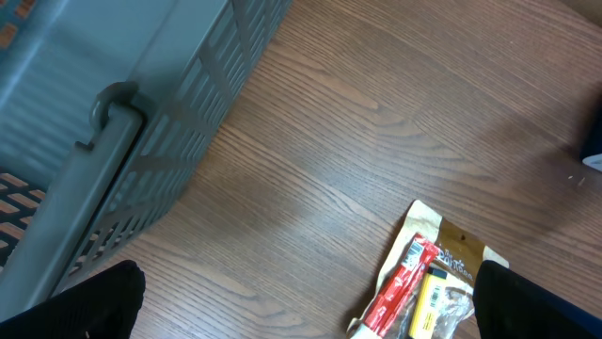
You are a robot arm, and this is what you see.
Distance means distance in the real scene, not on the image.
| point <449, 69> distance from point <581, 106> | 0.20 meters |
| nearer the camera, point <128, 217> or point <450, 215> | Point <128, 217> |
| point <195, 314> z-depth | 0.38 meters |
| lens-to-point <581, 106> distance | 0.42 meters |
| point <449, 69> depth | 0.40 meters |
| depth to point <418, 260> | 0.37 meters |
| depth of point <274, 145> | 0.39 meters |
